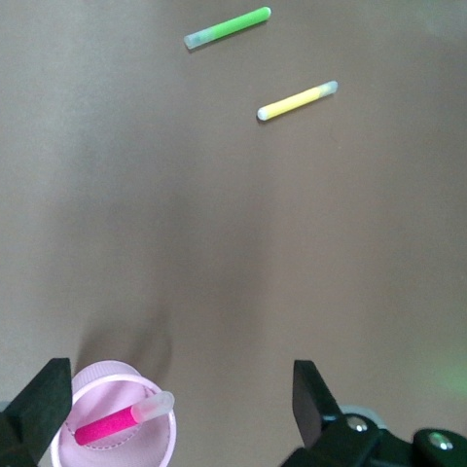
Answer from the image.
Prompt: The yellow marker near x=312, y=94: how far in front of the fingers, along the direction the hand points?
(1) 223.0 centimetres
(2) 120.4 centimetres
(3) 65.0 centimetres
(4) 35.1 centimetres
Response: 4

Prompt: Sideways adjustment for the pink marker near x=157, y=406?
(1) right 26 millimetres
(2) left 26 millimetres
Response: 2

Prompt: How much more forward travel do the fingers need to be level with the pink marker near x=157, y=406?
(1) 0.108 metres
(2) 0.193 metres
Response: 1

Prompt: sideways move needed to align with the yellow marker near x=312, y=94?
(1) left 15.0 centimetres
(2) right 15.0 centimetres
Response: 2

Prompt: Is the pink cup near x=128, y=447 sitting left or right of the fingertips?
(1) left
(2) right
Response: 1

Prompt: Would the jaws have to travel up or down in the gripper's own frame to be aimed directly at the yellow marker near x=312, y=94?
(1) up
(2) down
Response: 1

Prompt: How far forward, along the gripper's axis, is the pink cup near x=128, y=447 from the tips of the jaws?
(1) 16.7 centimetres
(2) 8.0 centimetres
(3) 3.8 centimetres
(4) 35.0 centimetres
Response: 1

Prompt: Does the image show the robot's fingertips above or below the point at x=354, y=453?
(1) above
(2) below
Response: 1

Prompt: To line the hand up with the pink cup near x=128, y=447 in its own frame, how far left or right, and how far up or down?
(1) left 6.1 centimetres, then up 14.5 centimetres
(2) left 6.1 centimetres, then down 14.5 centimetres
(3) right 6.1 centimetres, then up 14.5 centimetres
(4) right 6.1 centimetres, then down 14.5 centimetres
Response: 2

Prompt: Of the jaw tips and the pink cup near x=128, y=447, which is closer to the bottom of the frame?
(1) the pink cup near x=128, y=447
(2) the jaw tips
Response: 1

